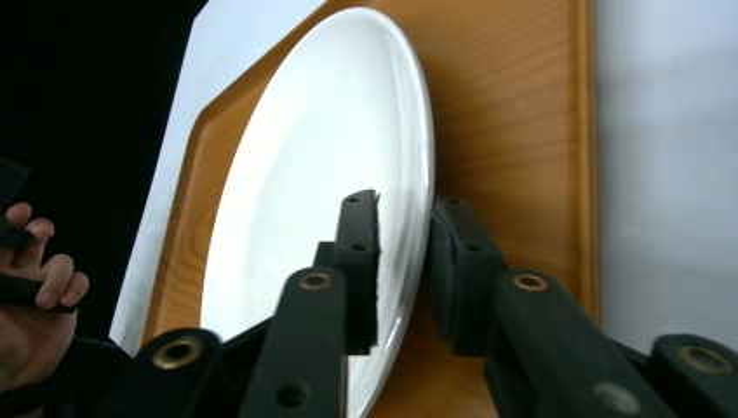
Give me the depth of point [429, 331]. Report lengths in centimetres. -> 12.8
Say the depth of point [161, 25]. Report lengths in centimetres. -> 106.5
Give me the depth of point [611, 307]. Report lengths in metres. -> 0.089
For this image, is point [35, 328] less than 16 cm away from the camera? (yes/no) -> No
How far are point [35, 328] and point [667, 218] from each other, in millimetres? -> 502
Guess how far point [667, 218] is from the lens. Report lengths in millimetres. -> 86
